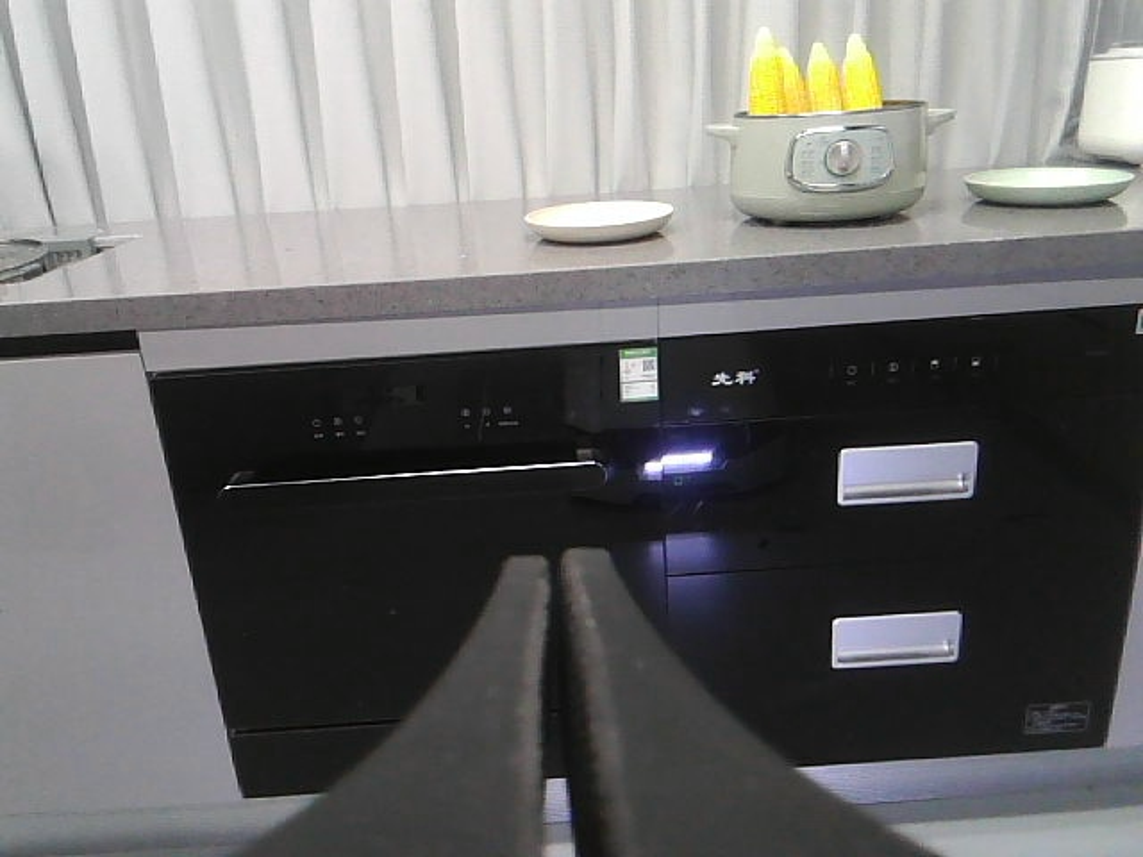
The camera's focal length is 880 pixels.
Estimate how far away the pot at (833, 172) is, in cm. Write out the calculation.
True size ≈ 12.4 cm
Endpoints: (829, 113), (838, 220)
Size in pixels = √((838 - 829)² + (220 - 113)²) = 107 px
Distance from the camera = focal length · true size / size in pixels = 880 · 12.4 / 107 = 102.0 cm
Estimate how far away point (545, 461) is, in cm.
105.2
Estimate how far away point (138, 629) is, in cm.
111.9
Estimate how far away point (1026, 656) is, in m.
1.16
